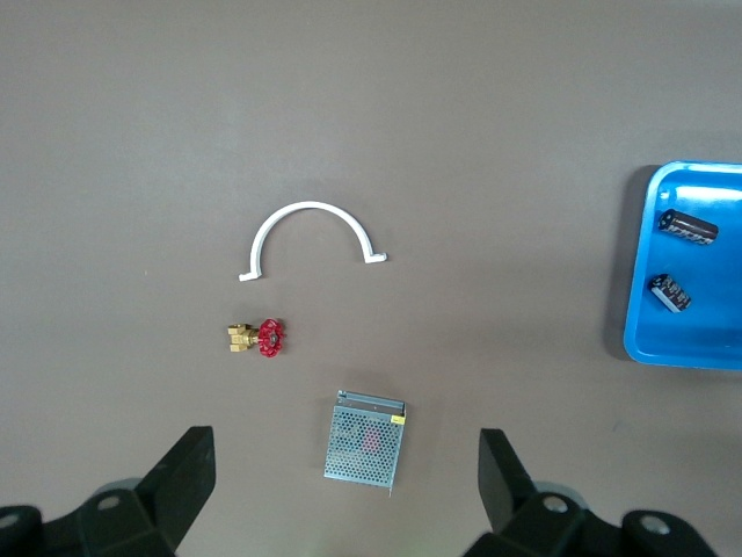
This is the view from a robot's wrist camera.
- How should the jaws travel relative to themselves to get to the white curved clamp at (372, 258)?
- Right 0.7 centimetres, then up 5.8 centimetres, then forward 43.5 centimetres.
